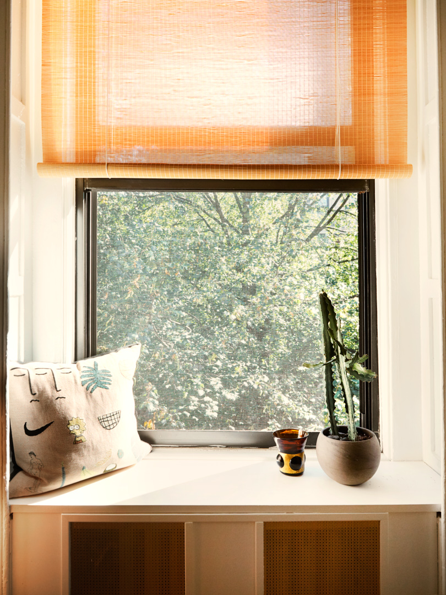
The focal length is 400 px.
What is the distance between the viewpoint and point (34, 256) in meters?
1.52

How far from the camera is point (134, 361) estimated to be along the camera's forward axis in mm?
1489

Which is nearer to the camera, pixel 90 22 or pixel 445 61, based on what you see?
pixel 445 61

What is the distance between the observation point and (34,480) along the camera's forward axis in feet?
4.01

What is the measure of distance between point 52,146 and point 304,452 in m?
1.41

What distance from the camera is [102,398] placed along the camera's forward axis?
4.46 feet

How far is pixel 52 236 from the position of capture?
1.52 metres

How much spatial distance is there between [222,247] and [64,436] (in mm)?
860

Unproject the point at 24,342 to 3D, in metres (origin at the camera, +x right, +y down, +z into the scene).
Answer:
(-0.72, 0.16, 1.46)

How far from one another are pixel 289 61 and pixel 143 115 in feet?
1.84

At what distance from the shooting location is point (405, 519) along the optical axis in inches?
45.9

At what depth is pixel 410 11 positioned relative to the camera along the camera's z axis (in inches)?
57.4

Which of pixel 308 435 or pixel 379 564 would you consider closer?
pixel 379 564

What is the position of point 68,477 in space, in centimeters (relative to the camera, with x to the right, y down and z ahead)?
(-48, 56, 125)

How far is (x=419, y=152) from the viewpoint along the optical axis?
1464 mm

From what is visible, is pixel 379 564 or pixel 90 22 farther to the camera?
pixel 90 22

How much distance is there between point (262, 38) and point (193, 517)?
1.61 m

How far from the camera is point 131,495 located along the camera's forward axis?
121cm

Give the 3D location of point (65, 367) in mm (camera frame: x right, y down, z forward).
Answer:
(-538, 240, 1365)

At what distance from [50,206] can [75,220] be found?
99 mm

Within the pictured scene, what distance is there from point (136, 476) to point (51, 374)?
44 cm
